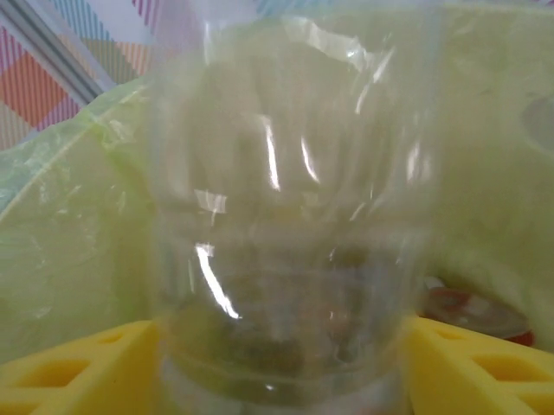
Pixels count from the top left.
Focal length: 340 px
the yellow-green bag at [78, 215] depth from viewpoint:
14.9 cm
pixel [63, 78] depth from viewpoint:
59.5 cm
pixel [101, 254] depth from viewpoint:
16.1 cm
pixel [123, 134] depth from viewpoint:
15.1 cm
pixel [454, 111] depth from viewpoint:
15.7 cm
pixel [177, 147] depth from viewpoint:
15.8 cm
